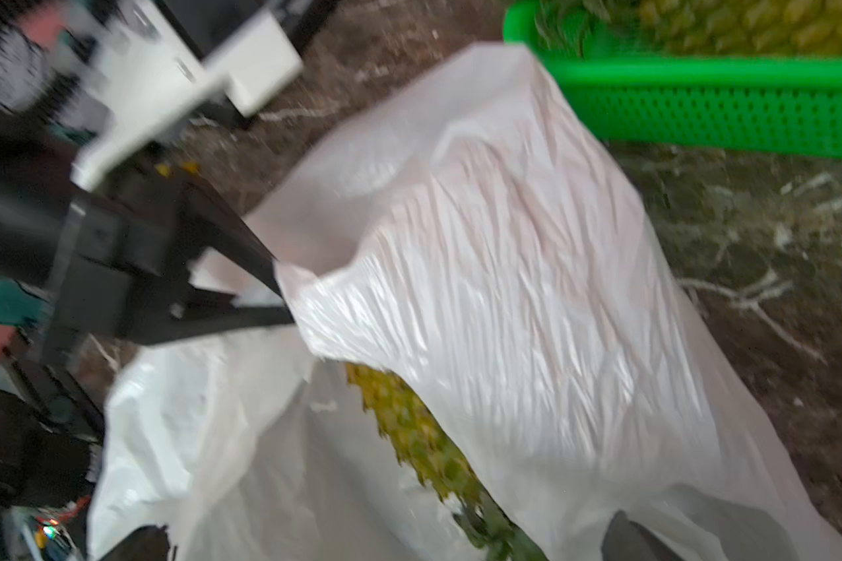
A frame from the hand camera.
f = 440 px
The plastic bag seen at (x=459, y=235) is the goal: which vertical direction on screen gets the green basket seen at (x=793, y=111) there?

Down.

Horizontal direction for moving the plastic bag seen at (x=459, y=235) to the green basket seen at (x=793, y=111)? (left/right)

Right.

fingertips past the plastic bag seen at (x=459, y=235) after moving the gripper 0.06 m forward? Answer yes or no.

No.

